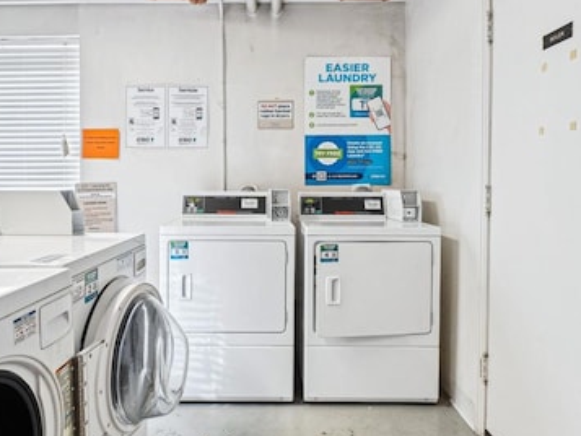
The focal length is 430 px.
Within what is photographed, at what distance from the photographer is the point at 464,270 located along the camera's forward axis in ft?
7.20

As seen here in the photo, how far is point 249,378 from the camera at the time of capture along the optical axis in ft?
7.50

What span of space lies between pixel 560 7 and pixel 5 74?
130 inches

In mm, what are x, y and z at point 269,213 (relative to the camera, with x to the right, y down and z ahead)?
(-140, -33, 2576)

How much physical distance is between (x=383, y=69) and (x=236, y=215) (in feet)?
4.72

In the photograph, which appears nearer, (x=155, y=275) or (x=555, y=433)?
(x=555, y=433)

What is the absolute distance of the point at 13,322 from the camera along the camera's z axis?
2.83ft

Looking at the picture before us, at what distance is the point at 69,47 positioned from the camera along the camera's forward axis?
2.88 metres

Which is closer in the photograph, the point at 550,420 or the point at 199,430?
the point at 550,420

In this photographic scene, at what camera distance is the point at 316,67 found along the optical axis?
2898 millimetres

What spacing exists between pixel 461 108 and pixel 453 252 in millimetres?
750

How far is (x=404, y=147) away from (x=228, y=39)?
143 cm

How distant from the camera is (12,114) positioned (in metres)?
2.90

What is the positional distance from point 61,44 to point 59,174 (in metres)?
0.93

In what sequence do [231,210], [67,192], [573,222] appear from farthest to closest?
[231,210], [67,192], [573,222]

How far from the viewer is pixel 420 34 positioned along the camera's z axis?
2.66 m

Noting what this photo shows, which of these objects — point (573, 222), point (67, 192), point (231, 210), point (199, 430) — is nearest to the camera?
point (573, 222)

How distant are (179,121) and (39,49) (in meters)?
1.16

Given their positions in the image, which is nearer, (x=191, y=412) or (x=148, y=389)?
(x=148, y=389)

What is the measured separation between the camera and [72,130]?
2.94 m

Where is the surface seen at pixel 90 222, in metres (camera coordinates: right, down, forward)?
(-1.40, 0.02, 2.89)

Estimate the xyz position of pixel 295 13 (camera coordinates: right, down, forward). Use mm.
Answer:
(23, -1422, 2878)

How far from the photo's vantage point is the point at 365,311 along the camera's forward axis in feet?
7.32
